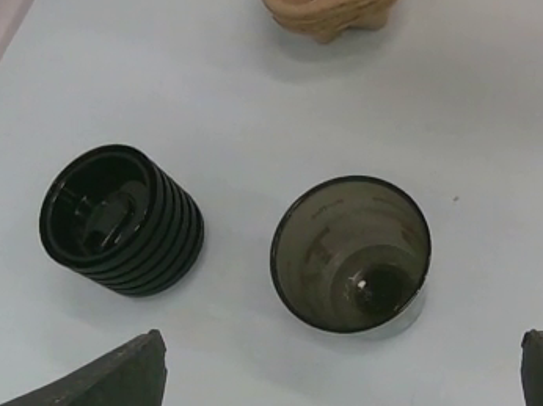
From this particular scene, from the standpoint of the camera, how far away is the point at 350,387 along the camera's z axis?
1.266 ft

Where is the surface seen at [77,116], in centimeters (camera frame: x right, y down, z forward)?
(-16.5, -7.2, 56.3)

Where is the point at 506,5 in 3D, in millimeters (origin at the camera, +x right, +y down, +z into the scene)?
(176, -148, 460)

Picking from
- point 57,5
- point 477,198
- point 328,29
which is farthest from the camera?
point 57,5

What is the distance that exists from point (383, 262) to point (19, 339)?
11.48 inches

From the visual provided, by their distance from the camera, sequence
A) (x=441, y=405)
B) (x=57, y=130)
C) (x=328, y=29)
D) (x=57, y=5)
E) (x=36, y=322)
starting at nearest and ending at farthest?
(x=441, y=405)
(x=328, y=29)
(x=36, y=322)
(x=57, y=130)
(x=57, y=5)

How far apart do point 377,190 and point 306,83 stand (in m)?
0.178

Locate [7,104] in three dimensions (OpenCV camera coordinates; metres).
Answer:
(-0.237, -0.087, 0.599)

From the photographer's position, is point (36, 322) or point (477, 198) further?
point (36, 322)

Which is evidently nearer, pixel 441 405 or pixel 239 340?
pixel 441 405

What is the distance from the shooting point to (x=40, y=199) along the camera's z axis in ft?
1.771

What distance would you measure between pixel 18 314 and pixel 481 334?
356 millimetres

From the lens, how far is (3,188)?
559mm

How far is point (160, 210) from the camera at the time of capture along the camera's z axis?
40.9 centimetres

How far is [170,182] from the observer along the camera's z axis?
43.2cm

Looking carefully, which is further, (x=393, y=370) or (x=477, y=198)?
(x=477, y=198)

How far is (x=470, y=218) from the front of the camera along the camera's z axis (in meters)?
0.404

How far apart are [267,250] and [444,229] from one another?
12.7 cm

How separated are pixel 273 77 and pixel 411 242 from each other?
21.2 cm

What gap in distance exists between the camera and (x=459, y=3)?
475 millimetres

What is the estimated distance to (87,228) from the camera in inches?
17.21

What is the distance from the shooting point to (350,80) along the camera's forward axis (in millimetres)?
480
